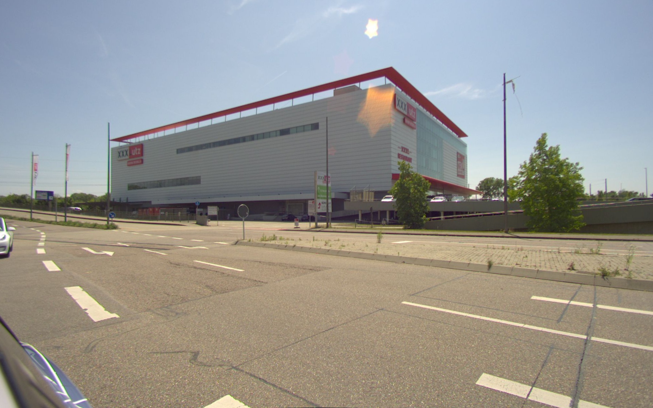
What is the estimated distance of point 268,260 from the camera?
11901 mm

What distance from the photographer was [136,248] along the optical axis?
18.6m

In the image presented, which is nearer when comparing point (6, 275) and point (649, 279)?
point (649, 279)

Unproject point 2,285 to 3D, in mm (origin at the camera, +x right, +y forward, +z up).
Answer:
(-7073, 7534, -1788)

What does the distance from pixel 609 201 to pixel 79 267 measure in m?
45.0

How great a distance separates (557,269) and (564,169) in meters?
22.8

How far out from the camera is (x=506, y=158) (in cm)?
2467

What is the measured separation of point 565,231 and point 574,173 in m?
4.45

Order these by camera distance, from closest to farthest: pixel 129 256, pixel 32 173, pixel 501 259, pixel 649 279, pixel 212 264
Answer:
pixel 649 279
pixel 501 259
pixel 212 264
pixel 129 256
pixel 32 173

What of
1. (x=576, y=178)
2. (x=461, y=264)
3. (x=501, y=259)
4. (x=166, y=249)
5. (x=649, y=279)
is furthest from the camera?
(x=576, y=178)

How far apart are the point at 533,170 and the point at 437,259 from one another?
21410 millimetres

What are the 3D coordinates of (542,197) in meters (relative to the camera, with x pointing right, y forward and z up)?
(16.91, 25.91, 0.40)

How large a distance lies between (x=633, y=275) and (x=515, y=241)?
15.9 m

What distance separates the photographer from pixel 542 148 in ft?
87.6

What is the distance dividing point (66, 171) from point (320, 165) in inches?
1854

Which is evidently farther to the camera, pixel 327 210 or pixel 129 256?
pixel 327 210

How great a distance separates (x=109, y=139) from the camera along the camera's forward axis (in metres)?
38.0

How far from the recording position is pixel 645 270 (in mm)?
7627

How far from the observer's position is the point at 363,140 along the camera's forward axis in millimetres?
72156

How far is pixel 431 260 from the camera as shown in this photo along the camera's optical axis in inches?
386

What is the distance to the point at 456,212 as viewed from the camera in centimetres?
4372

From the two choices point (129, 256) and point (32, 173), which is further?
point (32, 173)

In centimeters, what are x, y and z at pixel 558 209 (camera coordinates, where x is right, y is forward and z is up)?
(1845, 2642, -48)
